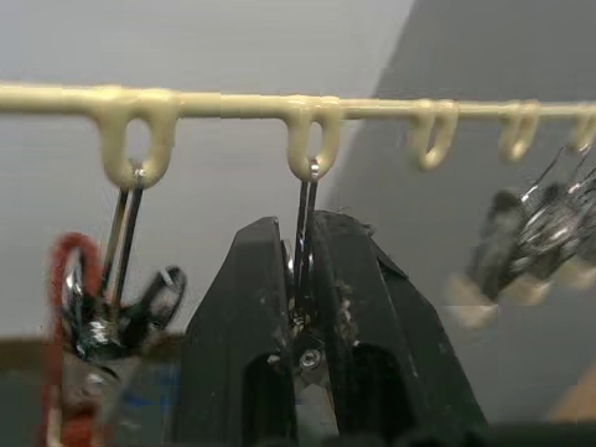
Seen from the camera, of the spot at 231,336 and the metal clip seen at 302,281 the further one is the metal clip seen at 302,281.
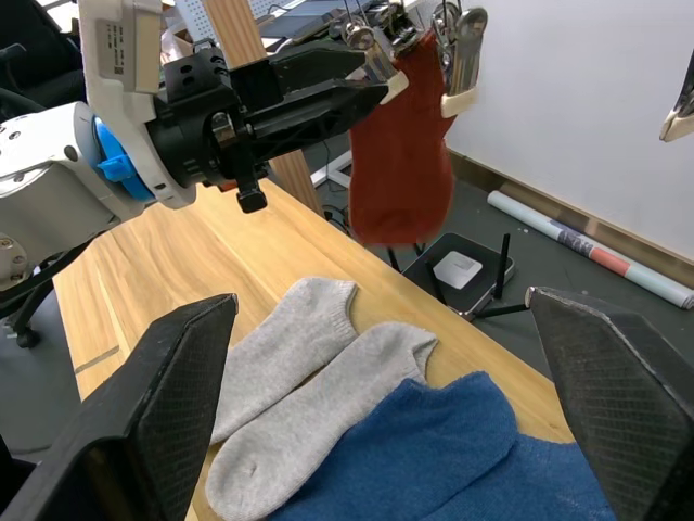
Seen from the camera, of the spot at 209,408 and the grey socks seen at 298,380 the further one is the grey socks seen at 298,380.
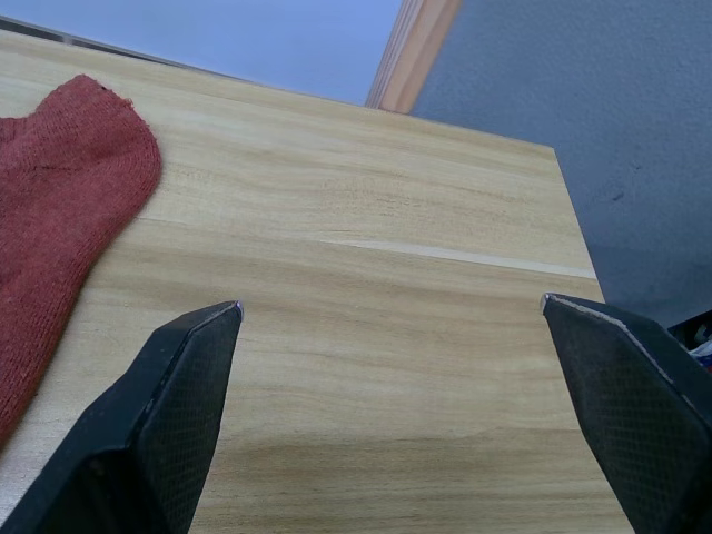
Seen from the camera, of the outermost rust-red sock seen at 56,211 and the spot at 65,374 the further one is the outermost rust-red sock seen at 56,211.
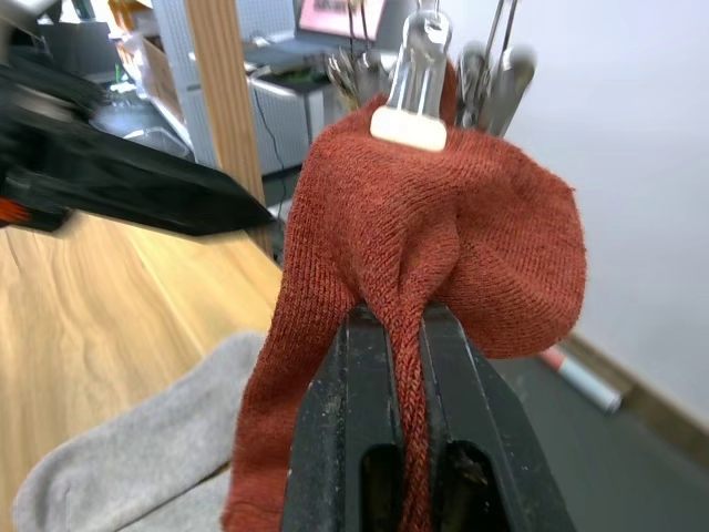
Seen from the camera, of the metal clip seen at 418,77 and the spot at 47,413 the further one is the spot at 47,413.
